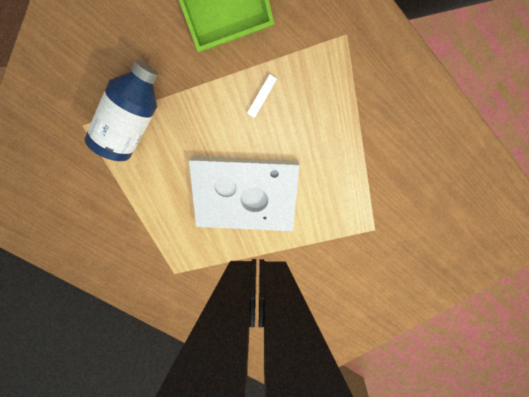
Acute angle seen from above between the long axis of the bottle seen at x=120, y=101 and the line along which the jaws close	55 deg
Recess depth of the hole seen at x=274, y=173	1.0 cm
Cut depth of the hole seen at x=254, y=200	1.5 cm
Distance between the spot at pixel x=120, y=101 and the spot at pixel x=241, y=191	21.0 cm
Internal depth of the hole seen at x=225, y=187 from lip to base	0.6 cm
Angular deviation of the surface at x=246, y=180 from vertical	90 deg
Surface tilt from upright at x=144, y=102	32 deg
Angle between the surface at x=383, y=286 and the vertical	90 deg
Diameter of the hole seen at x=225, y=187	3.7 cm
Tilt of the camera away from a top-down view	29 deg
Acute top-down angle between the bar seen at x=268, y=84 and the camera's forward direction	28 deg
